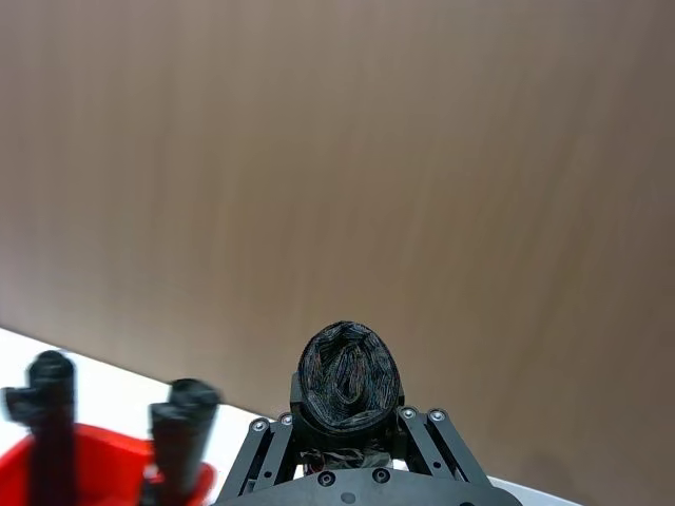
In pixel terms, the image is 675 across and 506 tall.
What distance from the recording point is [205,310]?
52.5 cm

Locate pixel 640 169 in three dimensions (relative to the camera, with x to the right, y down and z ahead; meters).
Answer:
(0.278, -0.077, 0.374)

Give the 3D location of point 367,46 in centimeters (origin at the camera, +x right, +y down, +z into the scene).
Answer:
(3.1, -19.8, 39.5)

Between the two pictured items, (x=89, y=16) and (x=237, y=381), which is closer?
(x=89, y=16)

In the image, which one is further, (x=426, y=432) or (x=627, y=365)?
(x=627, y=365)

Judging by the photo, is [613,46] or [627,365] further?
[627,365]

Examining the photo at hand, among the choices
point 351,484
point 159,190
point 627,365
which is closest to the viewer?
point 351,484

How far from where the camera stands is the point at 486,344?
0.46 meters

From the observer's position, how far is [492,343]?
0.46 m

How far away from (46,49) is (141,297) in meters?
0.31

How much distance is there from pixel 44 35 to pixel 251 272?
0.35m

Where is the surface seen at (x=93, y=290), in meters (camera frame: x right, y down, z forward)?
(-0.326, 0.050, 0.555)

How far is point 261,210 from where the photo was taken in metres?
0.47

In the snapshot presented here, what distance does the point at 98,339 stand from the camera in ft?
1.90

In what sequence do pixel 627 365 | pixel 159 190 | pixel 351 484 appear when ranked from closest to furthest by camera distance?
pixel 351 484, pixel 627 365, pixel 159 190

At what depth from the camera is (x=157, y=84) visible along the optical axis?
0.45 meters

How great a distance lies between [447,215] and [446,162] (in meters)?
0.05

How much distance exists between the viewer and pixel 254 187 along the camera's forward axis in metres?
0.46

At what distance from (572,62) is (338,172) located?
0.768 feet

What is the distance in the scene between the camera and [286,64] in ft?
1.37

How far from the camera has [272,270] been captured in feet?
1.60

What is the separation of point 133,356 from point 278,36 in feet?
1.49

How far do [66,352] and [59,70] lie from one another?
0.38 meters
